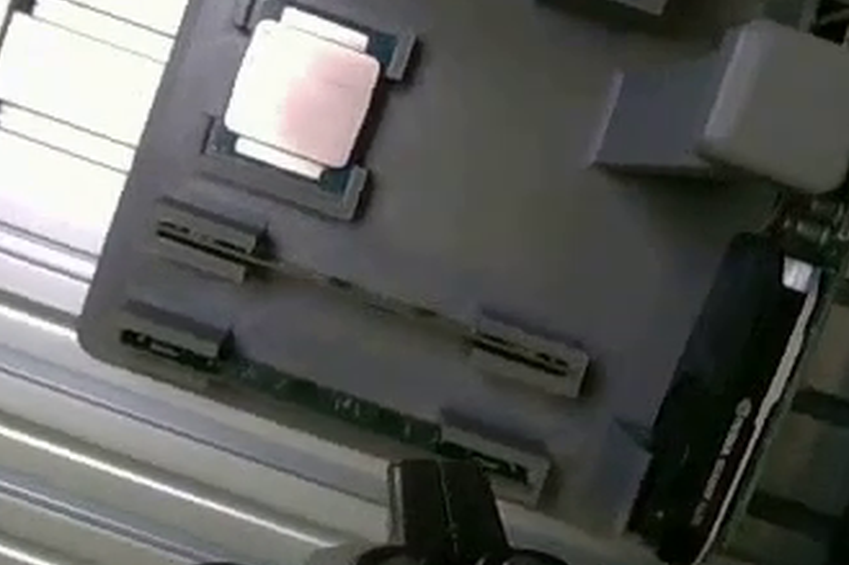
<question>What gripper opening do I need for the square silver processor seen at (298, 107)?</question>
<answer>roughly 0.042 metres</answer>
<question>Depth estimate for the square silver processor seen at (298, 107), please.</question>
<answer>Around 0.322 metres.</answer>
